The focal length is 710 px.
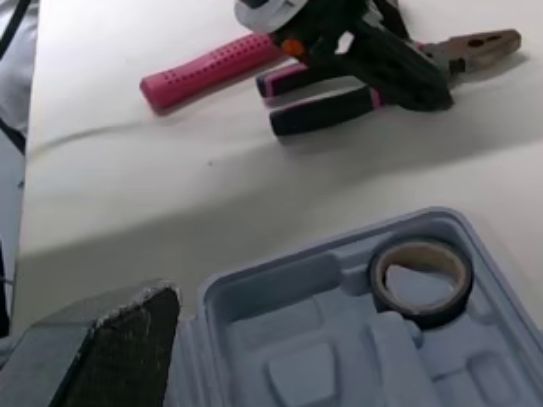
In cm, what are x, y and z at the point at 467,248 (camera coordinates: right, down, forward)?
(8.2, 1.9, 29.0)

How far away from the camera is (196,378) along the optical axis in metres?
0.269

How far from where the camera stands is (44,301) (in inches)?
13.36

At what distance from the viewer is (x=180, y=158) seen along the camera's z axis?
40.1 cm

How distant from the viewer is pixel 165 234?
0.357 m

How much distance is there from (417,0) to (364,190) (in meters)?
0.184

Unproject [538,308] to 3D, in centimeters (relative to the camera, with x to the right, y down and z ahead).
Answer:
(10.8, 4.2, 27.4)

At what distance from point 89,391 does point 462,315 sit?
0.224 meters

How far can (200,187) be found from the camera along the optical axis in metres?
0.378

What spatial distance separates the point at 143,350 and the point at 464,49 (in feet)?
1.155

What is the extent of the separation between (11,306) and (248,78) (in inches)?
7.62

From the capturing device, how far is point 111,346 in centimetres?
7.9

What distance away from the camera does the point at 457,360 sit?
26.0cm

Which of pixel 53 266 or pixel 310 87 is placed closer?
pixel 53 266

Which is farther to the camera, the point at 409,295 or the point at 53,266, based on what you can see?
the point at 53,266

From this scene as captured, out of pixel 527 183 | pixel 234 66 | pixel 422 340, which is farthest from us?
pixel 234 66

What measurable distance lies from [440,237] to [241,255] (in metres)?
0.093

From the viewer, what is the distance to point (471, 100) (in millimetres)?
385

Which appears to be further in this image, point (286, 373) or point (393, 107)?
point (393, 107)

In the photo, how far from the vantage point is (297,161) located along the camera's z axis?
37.6cm

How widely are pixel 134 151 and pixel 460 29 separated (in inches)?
8.29

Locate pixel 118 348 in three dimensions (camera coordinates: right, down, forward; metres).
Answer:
(-0.017, 0.016, 0.081)

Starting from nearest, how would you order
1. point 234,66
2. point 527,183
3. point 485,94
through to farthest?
point 527,183, point 485,94, point 234,66
